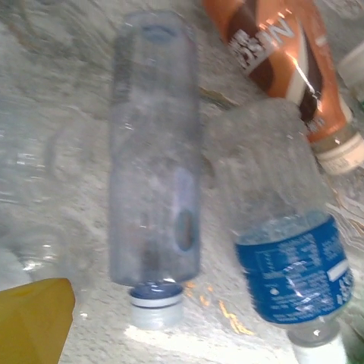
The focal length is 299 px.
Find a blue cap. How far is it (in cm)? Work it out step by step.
Pixel: (157, 296)
Edge pixels: (131, 306), (182, 306)
Size in pixels = 182 - 131 = 51 px
Real size: about 2.9 cm
Distance = focal length * real size / size in pixels = 299 * 2.9 / 51 = 17.0 cm
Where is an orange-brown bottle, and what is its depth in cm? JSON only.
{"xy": [289, 53], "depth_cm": 17.0}
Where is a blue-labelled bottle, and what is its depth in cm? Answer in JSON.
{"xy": [293, 250], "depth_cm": 15.4}
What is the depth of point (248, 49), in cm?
17.7
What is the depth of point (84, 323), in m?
0.20
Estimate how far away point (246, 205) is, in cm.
16.8
